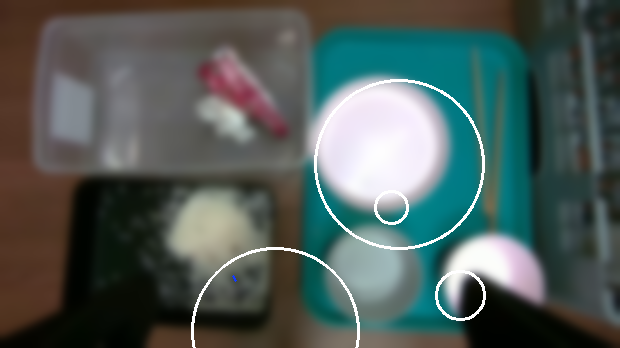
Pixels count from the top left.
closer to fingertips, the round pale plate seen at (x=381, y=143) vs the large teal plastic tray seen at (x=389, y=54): round pale plate
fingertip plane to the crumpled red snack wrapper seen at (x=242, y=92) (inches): 12.8
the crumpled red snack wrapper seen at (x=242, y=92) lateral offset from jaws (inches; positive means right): -3.4
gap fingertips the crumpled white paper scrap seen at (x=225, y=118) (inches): 13.7
